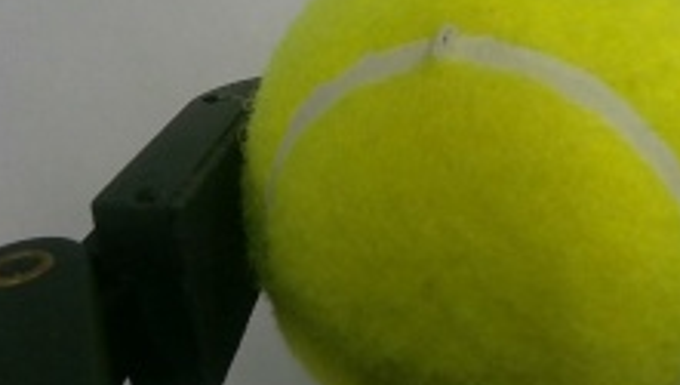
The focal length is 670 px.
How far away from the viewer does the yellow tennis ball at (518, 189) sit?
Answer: 0.061 m
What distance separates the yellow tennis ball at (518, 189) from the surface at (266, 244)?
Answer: 0.032 m
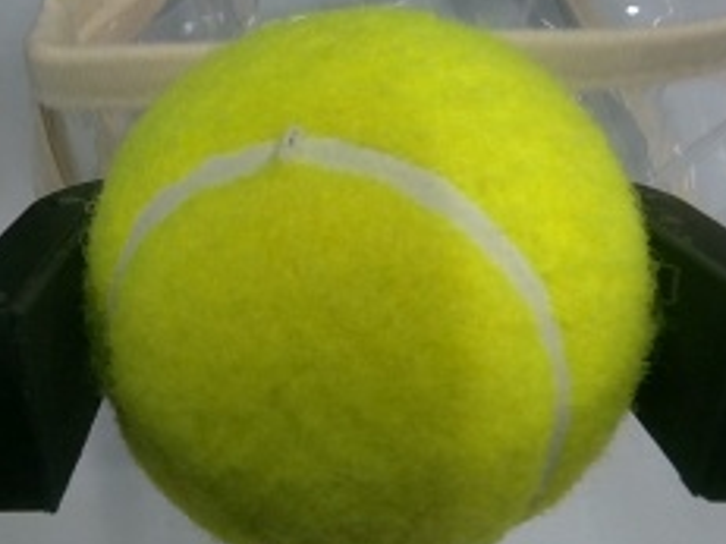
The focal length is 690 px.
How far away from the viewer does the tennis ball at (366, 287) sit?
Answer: 0.064 m
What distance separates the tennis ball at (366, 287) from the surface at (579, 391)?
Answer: 0.026 m
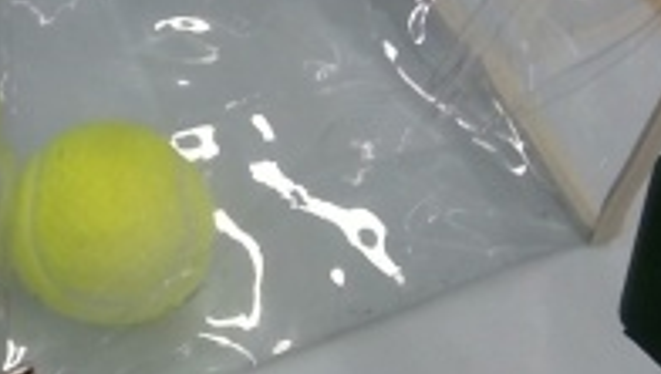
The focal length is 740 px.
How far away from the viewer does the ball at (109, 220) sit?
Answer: 0.206 m
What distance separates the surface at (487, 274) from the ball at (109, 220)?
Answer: 0.150 m
